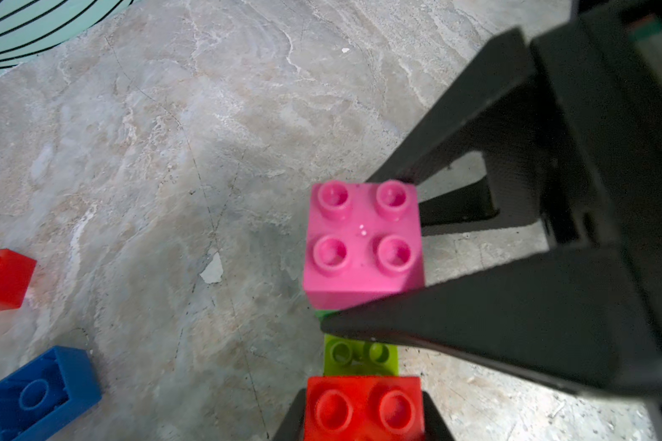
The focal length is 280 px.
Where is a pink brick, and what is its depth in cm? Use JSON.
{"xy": [363, 244], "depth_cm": 8.0}
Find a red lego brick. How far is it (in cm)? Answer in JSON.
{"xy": [363, 431], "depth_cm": 7.6}
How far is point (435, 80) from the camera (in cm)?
27.7
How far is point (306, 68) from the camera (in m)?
0.282
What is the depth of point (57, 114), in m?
0.254
